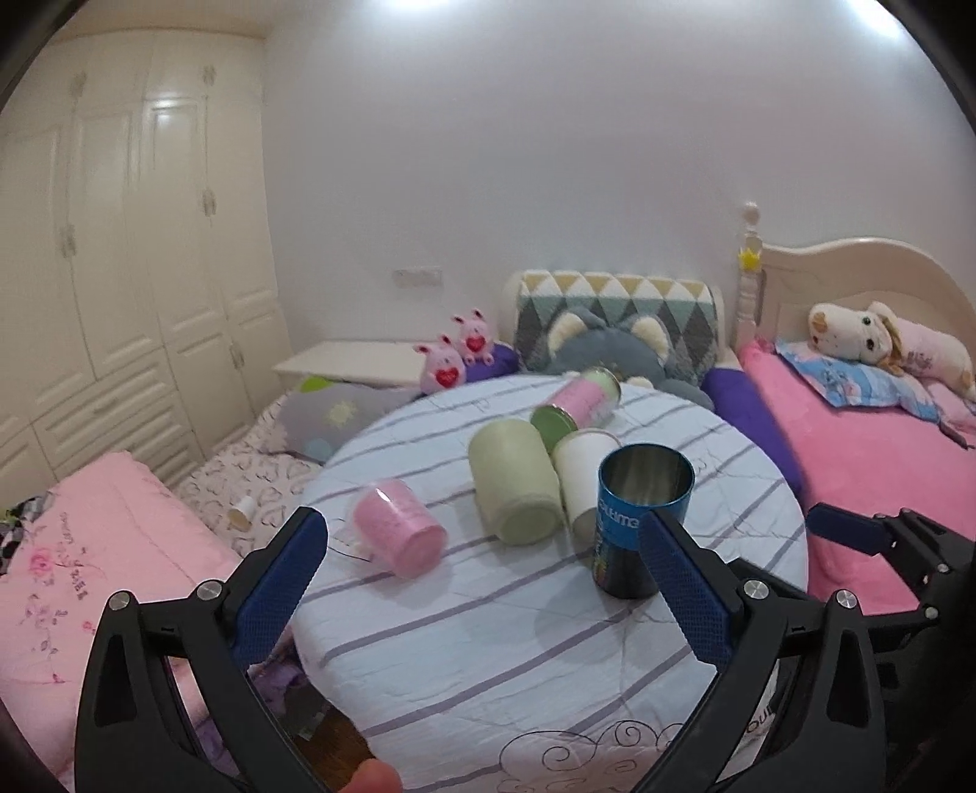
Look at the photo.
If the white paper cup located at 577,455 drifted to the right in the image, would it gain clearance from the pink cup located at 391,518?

Yes.

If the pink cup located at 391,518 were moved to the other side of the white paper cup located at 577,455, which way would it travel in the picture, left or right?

Right.

